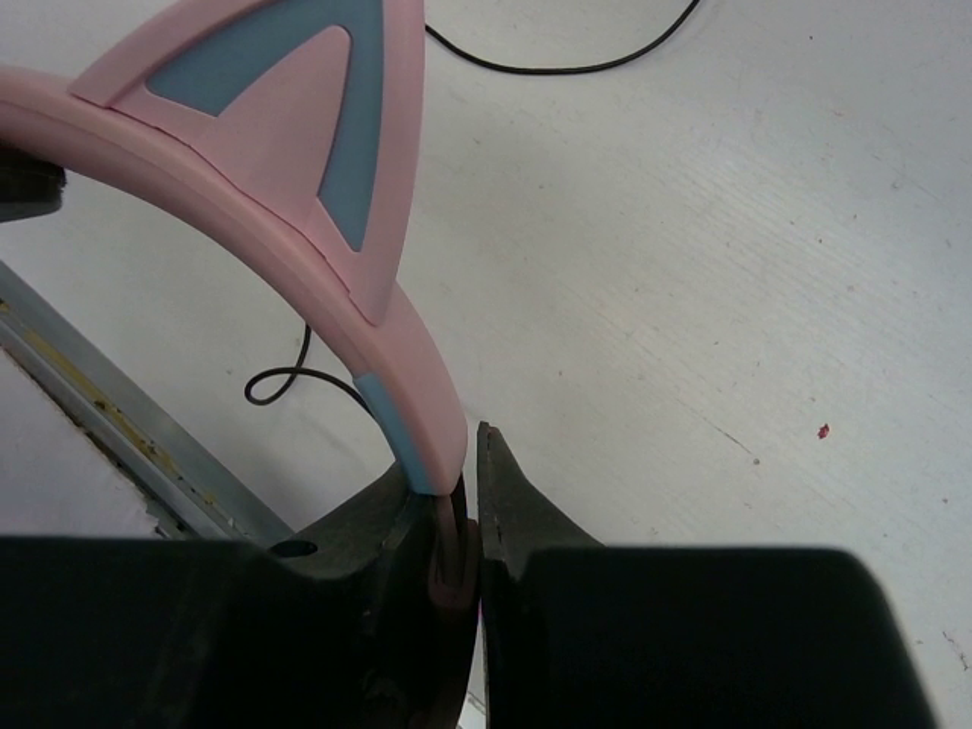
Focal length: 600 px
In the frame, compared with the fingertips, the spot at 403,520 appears lower.
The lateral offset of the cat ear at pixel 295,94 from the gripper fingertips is 2 centimetres left.
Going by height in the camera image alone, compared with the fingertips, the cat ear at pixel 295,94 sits higher.
